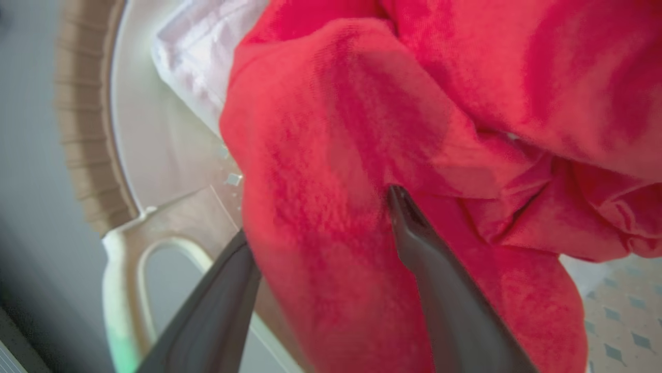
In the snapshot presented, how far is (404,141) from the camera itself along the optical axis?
0.085 meters

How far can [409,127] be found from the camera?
3.20 inches

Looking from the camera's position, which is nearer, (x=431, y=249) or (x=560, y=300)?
(x=431, y=249)

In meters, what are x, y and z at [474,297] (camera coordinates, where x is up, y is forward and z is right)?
(-0.029, 0.060, 0.034)

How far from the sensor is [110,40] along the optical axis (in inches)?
2.56

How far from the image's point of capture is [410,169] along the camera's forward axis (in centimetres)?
9.2

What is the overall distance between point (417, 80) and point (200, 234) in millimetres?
89

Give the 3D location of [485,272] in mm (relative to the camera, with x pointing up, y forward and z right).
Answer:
(-41, 109, 67)

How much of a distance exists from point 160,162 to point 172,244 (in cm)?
2.7

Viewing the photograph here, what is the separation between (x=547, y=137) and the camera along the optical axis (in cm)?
6.3

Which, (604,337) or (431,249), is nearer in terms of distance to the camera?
(431,249)

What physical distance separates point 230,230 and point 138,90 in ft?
0.191

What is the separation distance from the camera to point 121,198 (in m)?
0.072

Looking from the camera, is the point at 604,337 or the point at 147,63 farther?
the point at 604,337

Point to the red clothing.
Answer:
[320,129]

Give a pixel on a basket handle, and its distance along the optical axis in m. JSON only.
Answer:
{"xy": [123, 269], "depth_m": 0.068}

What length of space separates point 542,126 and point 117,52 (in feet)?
0.375

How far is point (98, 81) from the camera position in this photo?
2.60 inches

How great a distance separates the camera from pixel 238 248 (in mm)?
73
